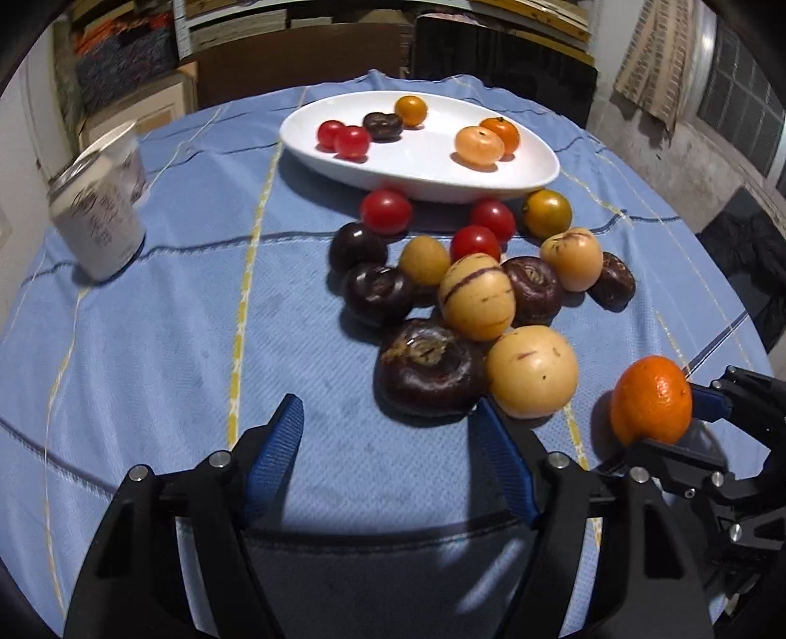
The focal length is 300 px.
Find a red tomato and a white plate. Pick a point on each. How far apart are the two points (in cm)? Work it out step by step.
Red tomato: at (386, 212), depth: about 16.5 cm
White plate: at (416, 165), depth: about 22.7 cm
Gap across the image: about 7.3 cm
Depth gap = 22.7 - 16.5 = 6.2 cm
Distance = sqrt(gap across the image^2 + depth gap^2) = sqrt(7.3^2 + 6.2^2) = 9.6 cm
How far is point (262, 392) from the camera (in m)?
0.12
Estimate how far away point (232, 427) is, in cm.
11.4
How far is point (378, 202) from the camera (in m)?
0.16
